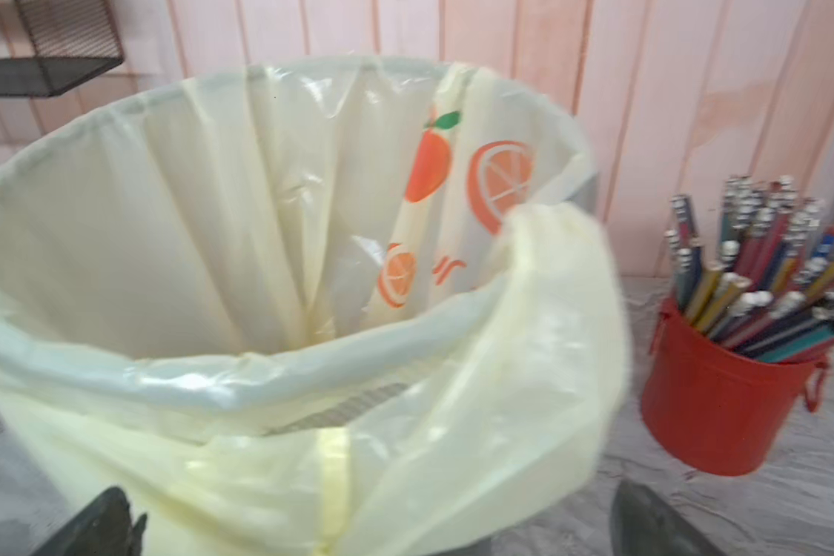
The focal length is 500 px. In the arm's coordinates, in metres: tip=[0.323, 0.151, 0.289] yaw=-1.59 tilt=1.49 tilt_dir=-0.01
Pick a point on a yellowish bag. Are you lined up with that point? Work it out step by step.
Yellowish bag: at (167, 273)
Spot straight below the gripper: below the picture
Gap right in the picture ~ -0.130 m
Gap up in the picture ~ 0.180 m
Picture right, in the arm's axes = (cos(yaw), sin(yaw)) = (cos(-1.59), sin(-1.59)) = (-0.019, -1.000)
Picture up, in the arm's axes = (-sin(yaw), cos(yaw)) = (1.000, -0.019)
Move = gap right * picture right + gap up * picture up = -0.130 * (-0.019, -1.000) + 0.180 * (1.000, -0.019) = (0.182, 0.127) m
New position = tip + move = (0.323, 0.151) + (0.182, 0.127) = (0.505, 0.278) m
Distance to move = sqrt(0.182**2 + 0.127**2) = 0.222 m
Lined up (within 0.02 m)? 0.222 >= 0.02, so no
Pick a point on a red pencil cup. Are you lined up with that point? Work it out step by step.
Red pencil cup: at (716, 400)
Spot straight below the gripper: below the picture
Gap right in the picture ~ 0.222 m
Gap up in the picture ~ 0.194 m
Picture right, in the arm's axes = (cos(yaw), sin(yaw)) = (cos(-1.59), sin(-1.59)) = (-0.019, -1.000)
Picture up, in the arm's axes = (-sin(yaw), cos(yaw)) = (1.000, -0.019)
Move = gap right * picture right + gap up * picture up = 0.222 * (-0.019, -1.000) + 0.194 * (1.000, -0.019) = (0.190, -0.226) m
New position = tip + move = (0.323, 0.151) + (0.190, -0.226) = (0.513, -0.075) m
Distance to move = sqrt(0.190**2 + (-0.226)**2) = 0.295 m
Lined up (within 0.02 m)? 0.295 >= 0.02, so no
